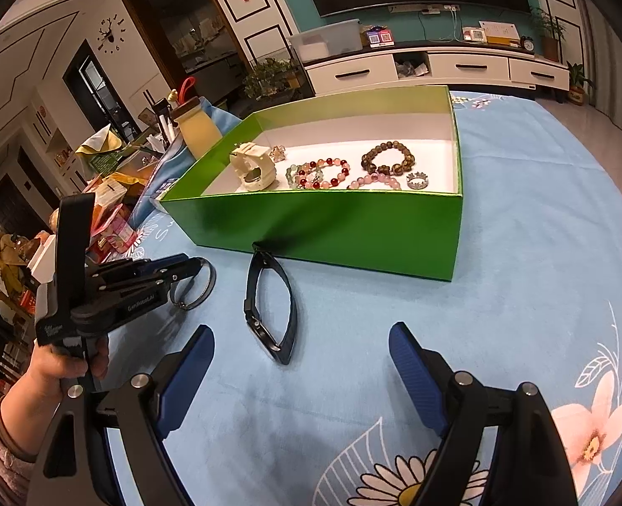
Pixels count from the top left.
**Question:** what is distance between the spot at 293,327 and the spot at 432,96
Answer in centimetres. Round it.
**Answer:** The distance is about 28 cm.

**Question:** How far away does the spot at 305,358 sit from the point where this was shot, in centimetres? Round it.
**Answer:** Its depth is about 16 cm.

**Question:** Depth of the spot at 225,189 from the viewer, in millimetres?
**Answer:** Its depth is about 322 mm.

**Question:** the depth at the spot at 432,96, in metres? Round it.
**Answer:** Around 0.23 m.

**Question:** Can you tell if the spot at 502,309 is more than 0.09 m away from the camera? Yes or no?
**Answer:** Yes.

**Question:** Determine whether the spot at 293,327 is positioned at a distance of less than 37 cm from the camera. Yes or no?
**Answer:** Yes.

